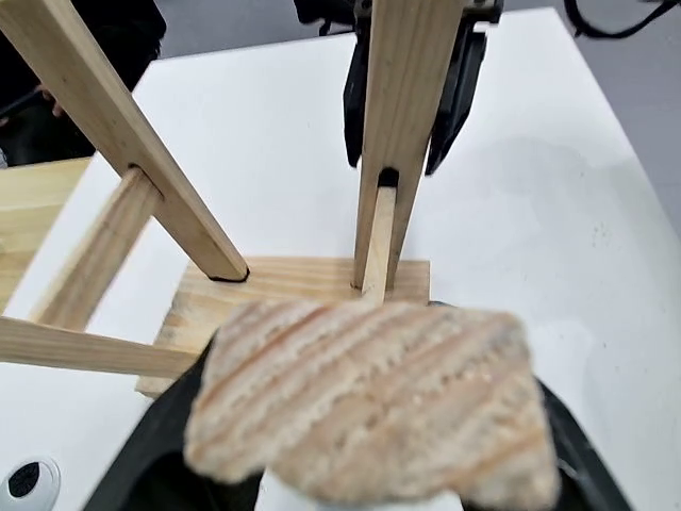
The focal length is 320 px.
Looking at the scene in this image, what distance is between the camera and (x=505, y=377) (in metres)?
0.06

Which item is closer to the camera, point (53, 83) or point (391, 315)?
point (391, 315)

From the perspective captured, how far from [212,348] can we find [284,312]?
0.67 inches

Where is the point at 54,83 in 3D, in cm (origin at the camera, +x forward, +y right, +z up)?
(14.0, -13.1, 8.7)

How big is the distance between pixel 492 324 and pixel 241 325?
0.05 m

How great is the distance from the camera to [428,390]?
2.23 inches

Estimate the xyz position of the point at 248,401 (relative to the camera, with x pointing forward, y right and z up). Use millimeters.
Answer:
(58, -18, -22)

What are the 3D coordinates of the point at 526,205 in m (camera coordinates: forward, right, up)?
(0.313, 0.170, 0.071)

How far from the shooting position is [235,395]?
5.9 centimetres

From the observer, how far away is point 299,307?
67mm

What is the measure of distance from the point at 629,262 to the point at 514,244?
9.4 centimetres

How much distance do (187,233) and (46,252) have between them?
27.1cm

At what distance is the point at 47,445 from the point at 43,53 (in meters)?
0.29

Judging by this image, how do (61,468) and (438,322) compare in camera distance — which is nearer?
(438,322)

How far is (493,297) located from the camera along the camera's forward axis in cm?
27.5

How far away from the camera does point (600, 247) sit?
28.6cm

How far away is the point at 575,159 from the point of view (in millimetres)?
334

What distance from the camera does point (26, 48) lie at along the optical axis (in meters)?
0.13

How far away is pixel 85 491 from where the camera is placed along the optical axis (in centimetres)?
24.6

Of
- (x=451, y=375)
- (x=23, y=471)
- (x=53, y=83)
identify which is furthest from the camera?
(x=23, y=471)

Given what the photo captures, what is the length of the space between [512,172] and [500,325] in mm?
325

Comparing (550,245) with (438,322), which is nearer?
(438,322)

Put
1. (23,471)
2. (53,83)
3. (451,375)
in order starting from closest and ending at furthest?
(451,375), (53,83), (23,471)
